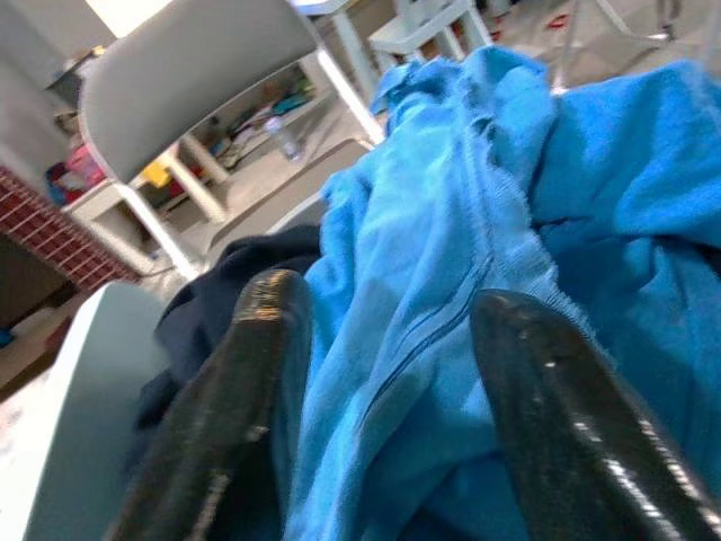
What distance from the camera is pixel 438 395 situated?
10.8 cm

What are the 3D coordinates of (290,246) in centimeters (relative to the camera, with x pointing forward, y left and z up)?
(23.6, 3.8, 1.2)

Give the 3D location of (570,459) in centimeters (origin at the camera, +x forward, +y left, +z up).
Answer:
(6.2, -2.8, -2.6)

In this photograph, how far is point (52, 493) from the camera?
23.9cm

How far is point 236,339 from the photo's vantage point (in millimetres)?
72

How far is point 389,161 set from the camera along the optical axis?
19.1 cm

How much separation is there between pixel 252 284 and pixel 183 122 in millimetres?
801

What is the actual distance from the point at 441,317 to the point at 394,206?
0.058 metres

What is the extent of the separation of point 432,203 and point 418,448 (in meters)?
0.076

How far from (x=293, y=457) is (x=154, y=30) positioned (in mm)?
885

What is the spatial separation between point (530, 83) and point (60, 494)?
31.4 cm

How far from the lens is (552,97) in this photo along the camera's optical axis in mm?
181

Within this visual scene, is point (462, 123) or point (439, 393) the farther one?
point (462, 123)

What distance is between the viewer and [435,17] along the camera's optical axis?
4.505ft

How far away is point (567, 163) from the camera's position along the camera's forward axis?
0.531 feet

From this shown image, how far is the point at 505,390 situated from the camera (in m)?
0.084

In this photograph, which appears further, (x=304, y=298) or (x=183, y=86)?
(x=183, y=86)

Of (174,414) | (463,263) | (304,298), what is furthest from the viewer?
(463,263)

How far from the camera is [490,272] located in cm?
11.7

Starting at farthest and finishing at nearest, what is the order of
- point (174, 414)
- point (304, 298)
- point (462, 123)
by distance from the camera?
point (462, 123)
point (304, 298)
point (174, 414)

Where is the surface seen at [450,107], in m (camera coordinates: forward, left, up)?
(0.198, -0.037, 0.071)

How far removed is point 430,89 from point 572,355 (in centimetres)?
19.8

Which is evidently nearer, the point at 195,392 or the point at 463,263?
the point at 195,392
